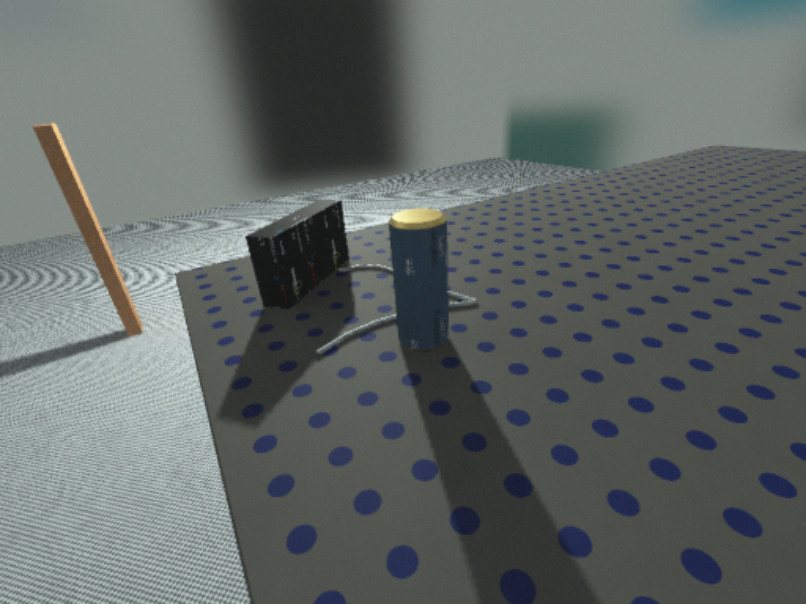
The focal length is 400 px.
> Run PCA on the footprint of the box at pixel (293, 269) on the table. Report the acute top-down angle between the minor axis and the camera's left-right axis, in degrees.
22 deg
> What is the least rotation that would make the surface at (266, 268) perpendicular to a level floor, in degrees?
0 deg
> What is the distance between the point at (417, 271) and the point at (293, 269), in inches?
8.3 inches
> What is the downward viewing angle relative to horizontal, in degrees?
28 deg
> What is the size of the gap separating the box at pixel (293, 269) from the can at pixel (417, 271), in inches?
6.3 inches
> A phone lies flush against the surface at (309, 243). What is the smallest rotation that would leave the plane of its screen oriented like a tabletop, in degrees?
90 deg
